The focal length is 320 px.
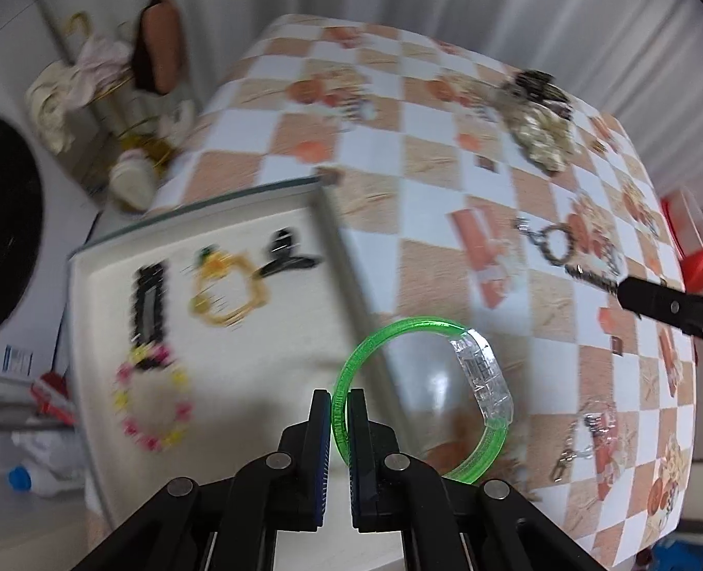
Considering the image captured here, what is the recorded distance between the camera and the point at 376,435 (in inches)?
3.48

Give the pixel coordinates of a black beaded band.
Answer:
(148, 299)

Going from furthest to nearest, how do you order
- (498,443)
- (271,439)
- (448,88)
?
(448,88) > (271,439) > (498,443)

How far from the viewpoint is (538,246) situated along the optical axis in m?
0.281

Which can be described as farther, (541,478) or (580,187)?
(580,187)

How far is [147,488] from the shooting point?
6.11 inches

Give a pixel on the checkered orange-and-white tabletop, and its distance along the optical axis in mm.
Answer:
[440, 196], 281 mm

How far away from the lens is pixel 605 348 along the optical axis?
9.97 inches

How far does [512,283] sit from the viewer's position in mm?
260

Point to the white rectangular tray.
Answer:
[254,356]

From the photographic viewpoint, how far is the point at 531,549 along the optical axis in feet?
0.137

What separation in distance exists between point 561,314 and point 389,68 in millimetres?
366

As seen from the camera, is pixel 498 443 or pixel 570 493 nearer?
pixel 498 443

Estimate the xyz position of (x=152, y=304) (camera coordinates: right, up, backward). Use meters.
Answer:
(-0.142, -0.010, -0.196)

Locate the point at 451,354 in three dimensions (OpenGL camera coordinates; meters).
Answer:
(0.076, -0.051, -0.228)

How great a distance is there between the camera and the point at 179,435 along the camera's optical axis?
0.566ft

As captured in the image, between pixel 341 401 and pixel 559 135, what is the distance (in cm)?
39.8

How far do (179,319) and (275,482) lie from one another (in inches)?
6.86

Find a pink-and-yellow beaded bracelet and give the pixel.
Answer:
(153, 403)

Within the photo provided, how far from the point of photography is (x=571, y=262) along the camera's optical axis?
283 mm

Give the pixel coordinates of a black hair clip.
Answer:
(290, 256)

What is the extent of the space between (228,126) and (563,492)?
0.479m

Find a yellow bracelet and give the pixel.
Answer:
(225,295)
